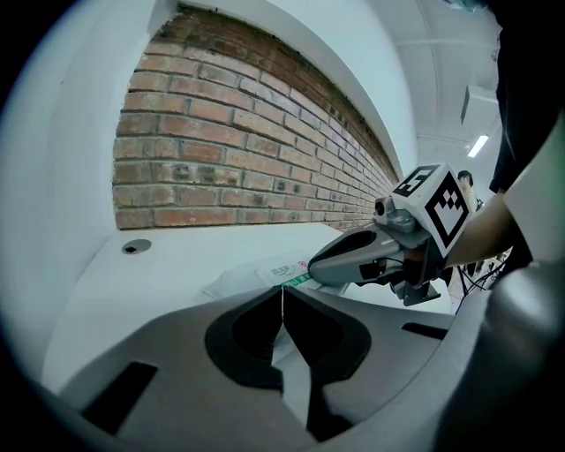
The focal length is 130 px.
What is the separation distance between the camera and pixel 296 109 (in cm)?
41.0

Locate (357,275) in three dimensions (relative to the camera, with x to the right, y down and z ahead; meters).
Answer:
(0.078, 0.055, 0.124)

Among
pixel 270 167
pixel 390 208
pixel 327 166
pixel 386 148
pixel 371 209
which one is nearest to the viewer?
pixel 390 208

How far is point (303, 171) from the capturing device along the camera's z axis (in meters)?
0.534

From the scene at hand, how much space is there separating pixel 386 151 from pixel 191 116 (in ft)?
4.884

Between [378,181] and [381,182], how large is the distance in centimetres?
16.0

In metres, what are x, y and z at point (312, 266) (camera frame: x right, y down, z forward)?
(0.036, 0.052, 0.156)

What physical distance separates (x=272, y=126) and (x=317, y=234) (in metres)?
0.435

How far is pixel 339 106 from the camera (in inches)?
20.76

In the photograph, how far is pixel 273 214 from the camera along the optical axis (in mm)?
514

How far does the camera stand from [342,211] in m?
0.858

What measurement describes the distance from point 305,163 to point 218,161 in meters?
0.346

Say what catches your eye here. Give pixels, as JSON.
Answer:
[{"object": "pack", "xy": [266, 276]}]

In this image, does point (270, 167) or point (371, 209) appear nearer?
point (270, 167)

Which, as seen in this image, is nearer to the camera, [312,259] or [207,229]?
[312,259]

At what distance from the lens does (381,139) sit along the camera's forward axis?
810 millimetres

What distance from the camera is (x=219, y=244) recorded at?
31.0cm

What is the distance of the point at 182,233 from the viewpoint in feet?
1.004
